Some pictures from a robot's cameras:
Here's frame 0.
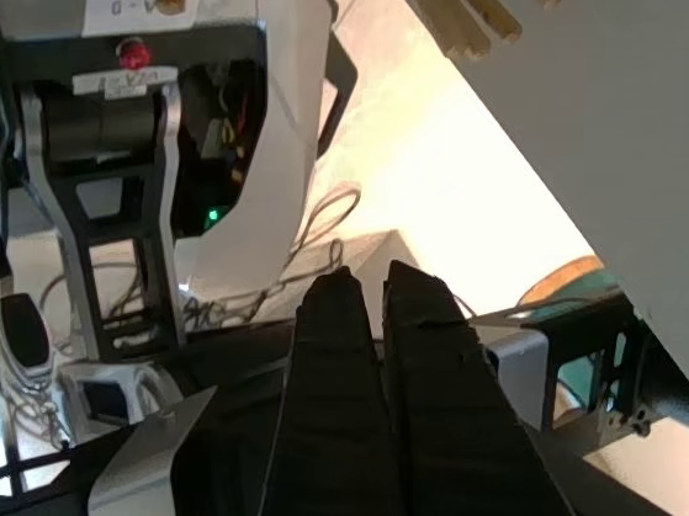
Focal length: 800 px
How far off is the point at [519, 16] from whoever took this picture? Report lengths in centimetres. 24.3
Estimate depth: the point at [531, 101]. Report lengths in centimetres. 23.8
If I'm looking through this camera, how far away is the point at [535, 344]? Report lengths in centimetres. 59.3
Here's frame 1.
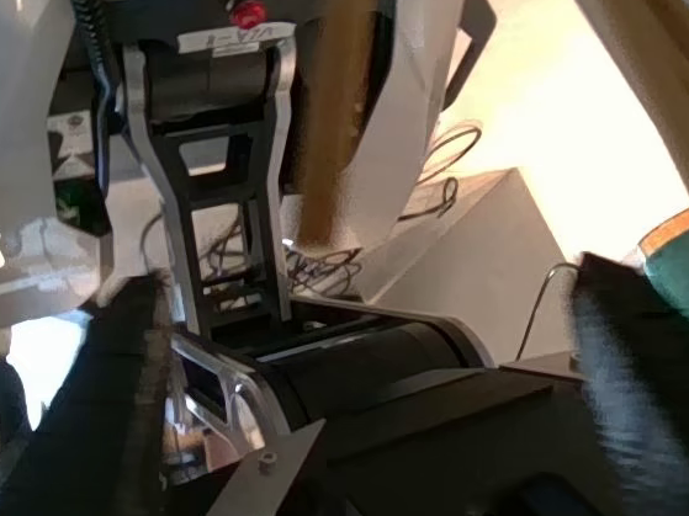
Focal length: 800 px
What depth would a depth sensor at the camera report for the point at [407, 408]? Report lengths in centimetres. 48.3
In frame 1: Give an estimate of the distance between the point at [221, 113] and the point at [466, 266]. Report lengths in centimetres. 101.0
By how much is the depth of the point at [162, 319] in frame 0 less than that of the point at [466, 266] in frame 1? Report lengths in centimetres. 79.8
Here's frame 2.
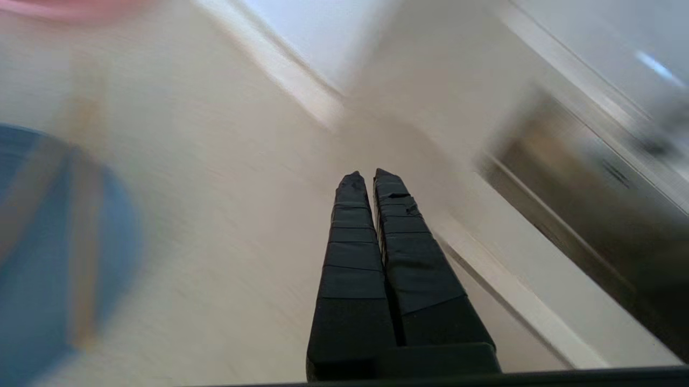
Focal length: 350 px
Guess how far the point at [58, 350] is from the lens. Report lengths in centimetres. 22.9
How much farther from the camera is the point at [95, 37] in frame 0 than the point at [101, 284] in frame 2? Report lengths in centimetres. 44.5
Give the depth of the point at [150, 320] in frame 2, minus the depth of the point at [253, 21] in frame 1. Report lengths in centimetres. -38.7
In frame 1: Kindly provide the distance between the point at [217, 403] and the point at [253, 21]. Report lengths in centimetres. 30.8
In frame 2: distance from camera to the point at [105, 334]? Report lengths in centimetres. 24.0
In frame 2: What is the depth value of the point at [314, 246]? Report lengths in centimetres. 32.3
